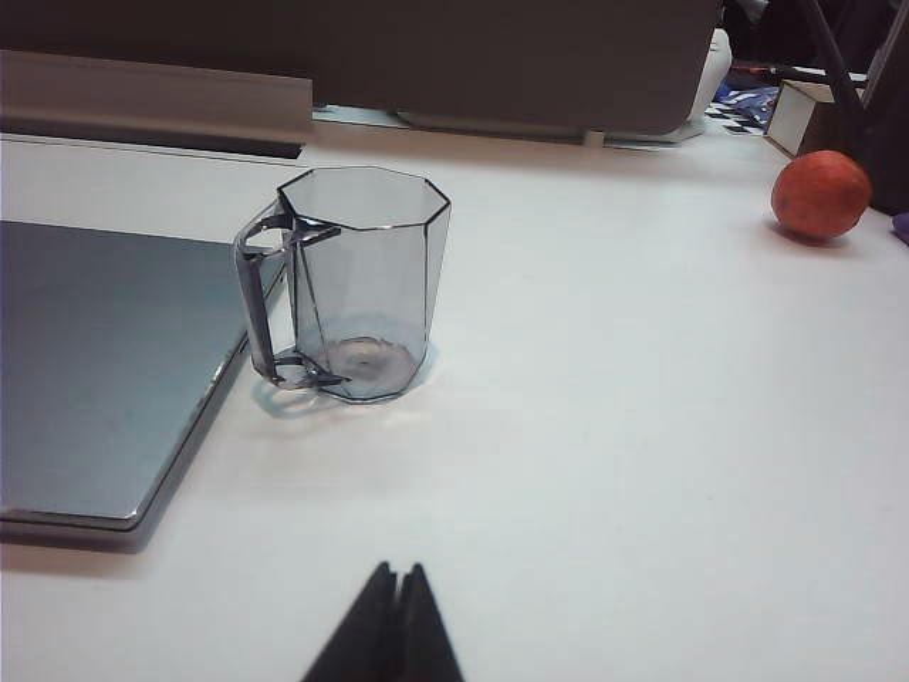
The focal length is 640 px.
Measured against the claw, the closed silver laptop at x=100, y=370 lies left.
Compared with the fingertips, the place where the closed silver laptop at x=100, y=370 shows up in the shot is higher.
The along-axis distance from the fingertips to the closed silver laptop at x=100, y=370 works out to 19cm.
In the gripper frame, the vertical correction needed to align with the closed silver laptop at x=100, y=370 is 9cm down.
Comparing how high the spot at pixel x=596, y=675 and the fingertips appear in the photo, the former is lower.
